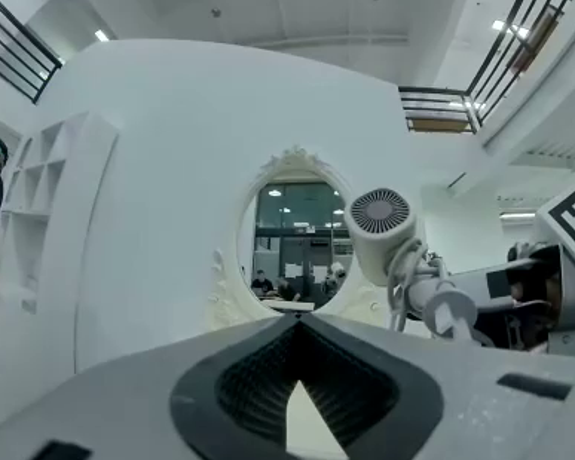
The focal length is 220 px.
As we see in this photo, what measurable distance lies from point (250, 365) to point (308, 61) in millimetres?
1430

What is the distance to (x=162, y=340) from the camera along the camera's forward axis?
855 millimetres

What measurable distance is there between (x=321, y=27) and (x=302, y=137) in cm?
467.0

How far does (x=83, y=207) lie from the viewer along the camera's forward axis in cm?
102.5

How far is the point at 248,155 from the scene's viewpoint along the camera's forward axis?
3.202 feet

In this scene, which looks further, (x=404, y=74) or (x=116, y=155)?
(x=404, y=74)

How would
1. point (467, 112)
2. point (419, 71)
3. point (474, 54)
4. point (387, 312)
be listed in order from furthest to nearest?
point (419, 71), point (474, 54), point (467, 112), point (387, 312)

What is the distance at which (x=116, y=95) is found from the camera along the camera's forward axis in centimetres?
131.6

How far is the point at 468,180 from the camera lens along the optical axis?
9.251 ft

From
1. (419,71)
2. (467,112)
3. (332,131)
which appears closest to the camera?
(332,131)

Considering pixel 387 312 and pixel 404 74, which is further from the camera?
pixel 404 74

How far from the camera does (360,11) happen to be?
3.08m

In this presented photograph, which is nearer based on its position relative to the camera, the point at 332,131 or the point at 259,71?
the point at 332,131

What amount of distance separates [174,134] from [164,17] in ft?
15.72

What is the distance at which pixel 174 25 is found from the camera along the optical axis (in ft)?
11.08

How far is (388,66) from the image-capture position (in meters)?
4.22

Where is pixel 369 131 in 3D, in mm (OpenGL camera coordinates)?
(370, 442, -915)

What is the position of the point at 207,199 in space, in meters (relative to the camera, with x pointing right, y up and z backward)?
(-0.357, 0.132, -0.960)

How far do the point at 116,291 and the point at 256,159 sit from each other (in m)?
0.94

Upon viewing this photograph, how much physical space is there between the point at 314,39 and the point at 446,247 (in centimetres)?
503.5

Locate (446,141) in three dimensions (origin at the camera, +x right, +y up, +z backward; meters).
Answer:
(2.120, 1.137, -2.453)

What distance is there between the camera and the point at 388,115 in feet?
3.03

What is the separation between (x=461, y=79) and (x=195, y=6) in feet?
19.14
